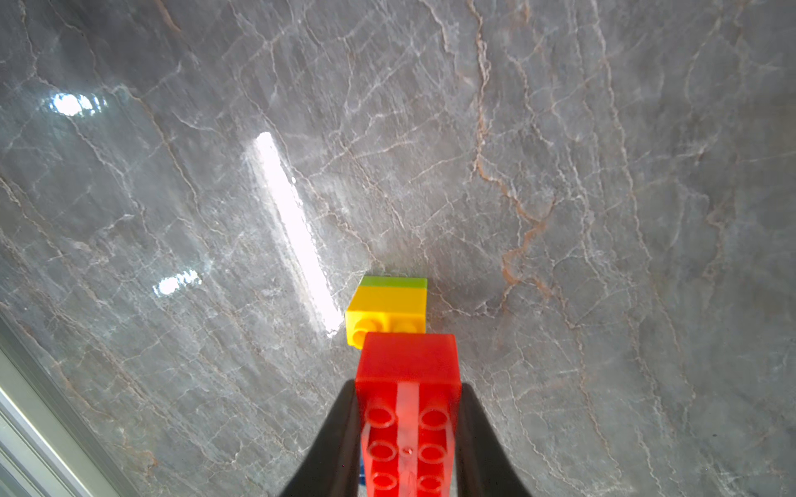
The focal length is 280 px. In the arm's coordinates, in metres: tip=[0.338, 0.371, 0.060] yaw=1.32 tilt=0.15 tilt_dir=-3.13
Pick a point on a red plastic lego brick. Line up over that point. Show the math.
Red plastic lego brick: pixel (406, 430)
Going straight down, the gripper lands at: (407, 400)
Gap right in the picture ≈ 0.001 m
Gap up in the picture ≈ -0.003 m
Picture right, in the arm's axes = (cos(yaw), sin(yaw)) = (cos(1.32), sin(1.32)) = (0.248, 0.969)
Picture up, in the arm's axes = (-sin(yaw), cos(yaw)) = (-0.969, 0.248)
Move = gap right · picture right + gap up · picture up = 0.001 · (0.248, 0.969) + (-0.003) · (-0.969, 0.248) = (0.003, 0.000) m
New position = tip + move = (0.338, 0.371) + (0.003, 0.000) = (0.341, 0.371) m
Length of the move = √(0.003² + 0.000²) = 0.003 m
Lined up already (within 0.02 m)? 0.003 < 0.02, so yes
